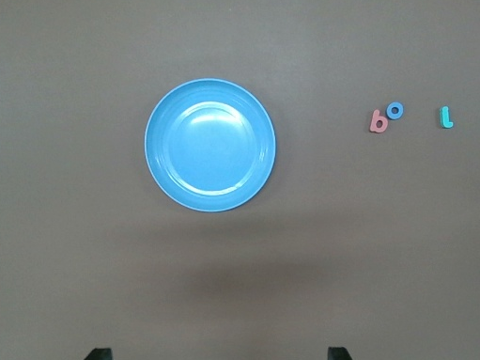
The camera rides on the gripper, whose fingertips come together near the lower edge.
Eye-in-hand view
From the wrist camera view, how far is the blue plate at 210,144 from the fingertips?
approx. 439 mm

